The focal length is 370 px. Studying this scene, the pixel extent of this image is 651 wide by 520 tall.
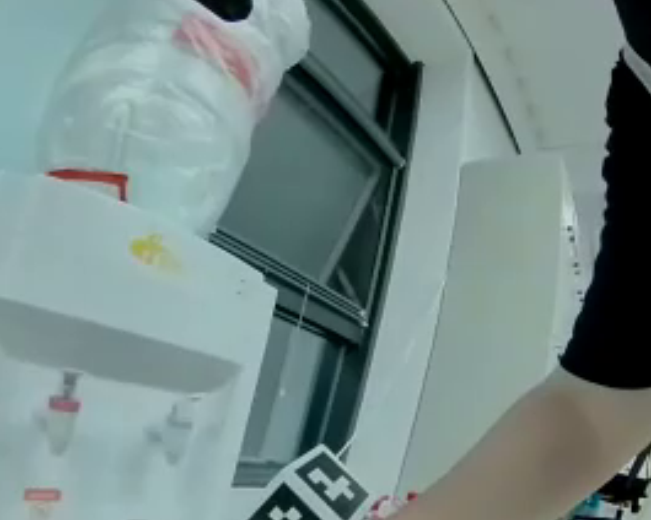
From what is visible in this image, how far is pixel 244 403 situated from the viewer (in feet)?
1.336

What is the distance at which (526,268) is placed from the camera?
5.076ft

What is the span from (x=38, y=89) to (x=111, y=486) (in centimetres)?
114.7

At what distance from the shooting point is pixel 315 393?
1.744 m

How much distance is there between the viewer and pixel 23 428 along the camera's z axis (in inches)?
9.13

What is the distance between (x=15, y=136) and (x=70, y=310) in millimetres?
957

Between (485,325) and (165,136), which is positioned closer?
(165,136)

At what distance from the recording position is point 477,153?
2.232 m

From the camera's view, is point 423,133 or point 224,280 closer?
point 224,280

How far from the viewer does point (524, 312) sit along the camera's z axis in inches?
57.52

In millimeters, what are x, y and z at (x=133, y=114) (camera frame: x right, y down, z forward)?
(-201, -174, 396)

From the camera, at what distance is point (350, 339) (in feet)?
5.840

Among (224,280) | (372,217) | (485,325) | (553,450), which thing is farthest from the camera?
(372,217)

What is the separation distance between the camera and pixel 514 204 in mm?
1720

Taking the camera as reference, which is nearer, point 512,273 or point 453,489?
point 453,489

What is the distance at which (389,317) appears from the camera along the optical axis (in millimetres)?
1779

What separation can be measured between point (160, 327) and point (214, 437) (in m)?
0.148

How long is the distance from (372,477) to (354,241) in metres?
1.142

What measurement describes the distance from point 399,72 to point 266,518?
2715 millimetres

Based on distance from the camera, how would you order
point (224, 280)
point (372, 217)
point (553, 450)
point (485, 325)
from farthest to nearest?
point (372, 217) > point (485, 325) > point (224, 280) > point (553, 450)

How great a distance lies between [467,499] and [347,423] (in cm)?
149.8

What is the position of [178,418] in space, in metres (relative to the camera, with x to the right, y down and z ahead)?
(-0.160, 0.166, 0.355)

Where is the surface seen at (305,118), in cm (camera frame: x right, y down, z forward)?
(-7.5, -63.0, 172.7)
